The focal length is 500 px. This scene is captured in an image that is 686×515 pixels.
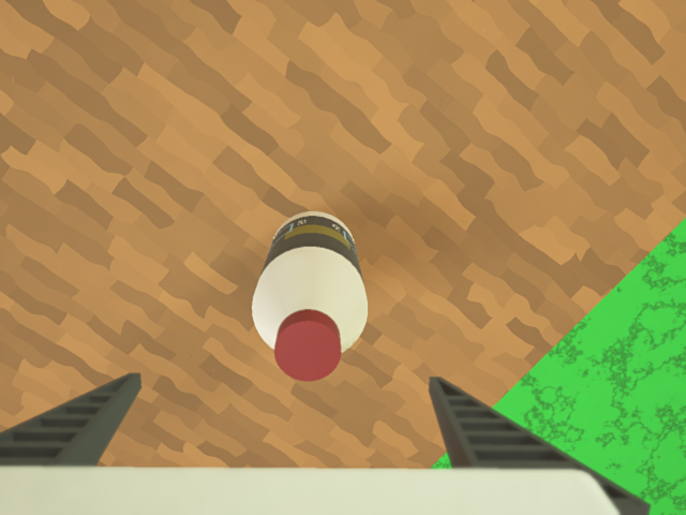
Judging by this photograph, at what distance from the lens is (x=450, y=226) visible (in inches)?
14.46

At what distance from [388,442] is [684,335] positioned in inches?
42.50

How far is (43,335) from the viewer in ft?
1.247

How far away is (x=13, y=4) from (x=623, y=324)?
1250 mm

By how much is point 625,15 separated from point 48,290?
443 mm

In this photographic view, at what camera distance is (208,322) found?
382 millimetres

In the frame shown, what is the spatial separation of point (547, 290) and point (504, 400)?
3.024 feet

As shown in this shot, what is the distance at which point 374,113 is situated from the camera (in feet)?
1.119

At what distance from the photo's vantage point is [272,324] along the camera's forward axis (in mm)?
246

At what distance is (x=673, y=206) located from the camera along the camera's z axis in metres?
0.369

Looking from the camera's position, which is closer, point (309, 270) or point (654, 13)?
point (309, 270)

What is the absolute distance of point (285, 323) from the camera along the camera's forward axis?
22.5cm

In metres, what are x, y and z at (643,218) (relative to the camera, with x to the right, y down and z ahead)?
(0.222, -0.029, 0.371)

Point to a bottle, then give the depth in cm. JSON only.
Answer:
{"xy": [310, 295], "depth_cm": 24.1}

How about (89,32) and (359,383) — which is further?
(359,383)

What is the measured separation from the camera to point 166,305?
0.377m

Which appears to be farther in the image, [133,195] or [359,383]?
[359,383]

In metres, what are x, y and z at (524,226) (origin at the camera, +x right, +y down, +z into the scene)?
(0.134, -0.022, 0.369)
